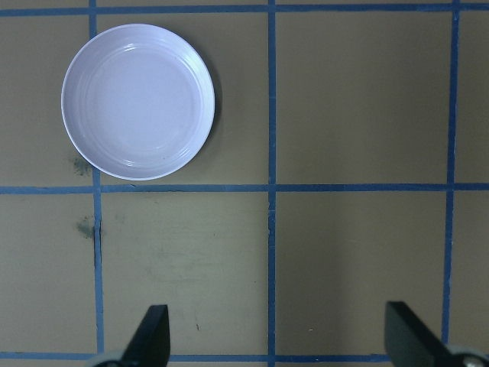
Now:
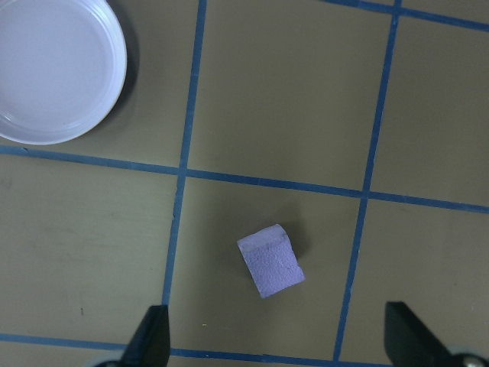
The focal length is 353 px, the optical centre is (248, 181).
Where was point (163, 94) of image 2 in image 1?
[247, 119]
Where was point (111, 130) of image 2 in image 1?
[205, 158]
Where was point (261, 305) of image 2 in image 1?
[362, 306]
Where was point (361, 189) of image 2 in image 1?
[445, 182]
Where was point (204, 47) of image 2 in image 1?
[278, 71]
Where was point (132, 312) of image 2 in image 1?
[242, 323]
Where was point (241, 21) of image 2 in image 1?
[308, 43]
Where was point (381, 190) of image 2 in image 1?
[466, 181]
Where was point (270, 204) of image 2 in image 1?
[358, 207]
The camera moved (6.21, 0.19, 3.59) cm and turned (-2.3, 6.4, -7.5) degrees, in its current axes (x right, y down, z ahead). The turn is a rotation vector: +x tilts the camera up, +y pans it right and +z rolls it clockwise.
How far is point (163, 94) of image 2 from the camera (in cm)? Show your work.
In image 1: (247, 119)
Lens distortion: small
With the camera's turn undone = (247, 119) rotated by (2.3, -6.4, 7.5) degrees = (217, 102)
Parallax in x = 217 - 163 = 54 px
Pixels from centre = 217 - 248 = -31 px
Depth = (focal length · move right - pixels from centre · move ahead) / parallax = (353 · 6.21 - (-31) · 3.59) / 54 = (2192.13 - (-111.29)) / 54 = 2303.42 / 54 = 42.7 cm
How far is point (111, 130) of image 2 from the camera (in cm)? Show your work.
In image 1: (205, 158)
Lens distortion: small
With the camera's turn undone = (205, 158) rotated by (2.3, -6.4, 7.5) degrees = (169, 135)
Parallax in x = 169 - 111 = 58 px
Pixels from centre = 169 - 248 = -79 px
Depth = (focal length · move right - pixels from centre · move ahead) / parallax = (353 · 6.21 - (-79) · 3.59) / 58 = (2192.13 - (-283.61)) / 58 = 2475.74 / 58 = 42.7 cm
